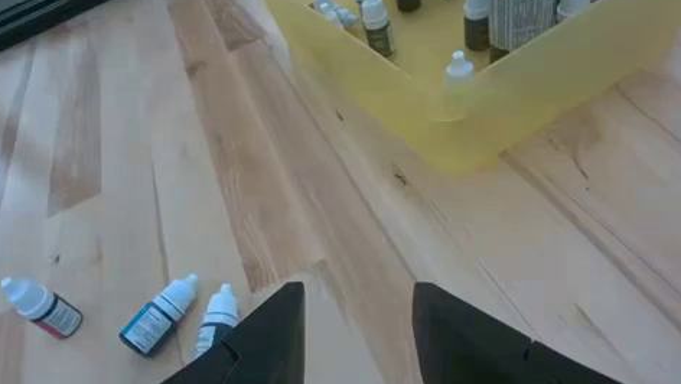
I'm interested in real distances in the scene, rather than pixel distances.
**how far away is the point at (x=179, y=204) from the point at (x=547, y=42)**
23.2 cm

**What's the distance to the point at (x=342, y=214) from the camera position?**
26.6 cm

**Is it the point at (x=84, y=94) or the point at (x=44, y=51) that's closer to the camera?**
The point at (x=84, y=94)

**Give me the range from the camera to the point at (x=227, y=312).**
22.4 cm

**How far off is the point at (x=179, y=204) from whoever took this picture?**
30.8 cm

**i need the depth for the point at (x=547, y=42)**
22.3 cm

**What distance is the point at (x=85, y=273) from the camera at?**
28.7 cm

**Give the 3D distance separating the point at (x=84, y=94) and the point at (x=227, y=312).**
34.4 cm

